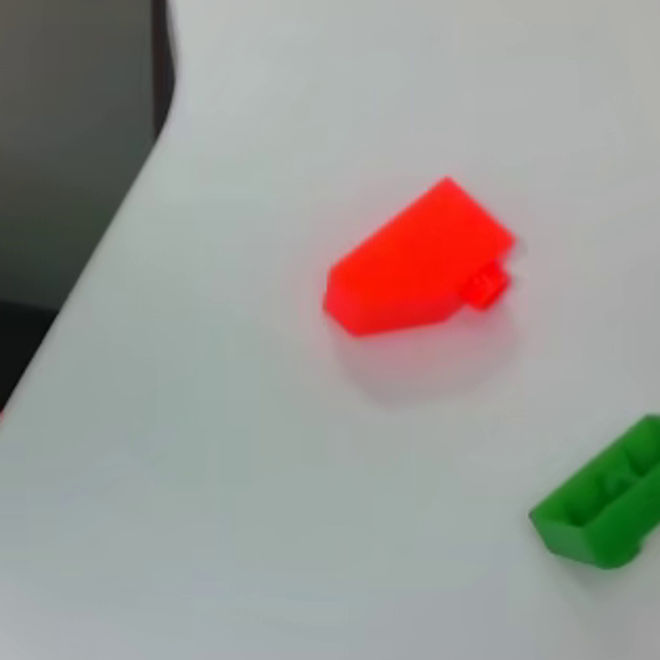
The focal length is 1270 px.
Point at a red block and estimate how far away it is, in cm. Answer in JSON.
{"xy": [418, 260], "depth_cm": 24.2}
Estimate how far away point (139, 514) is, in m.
0.239
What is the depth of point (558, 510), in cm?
23.1
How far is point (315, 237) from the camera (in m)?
0.260
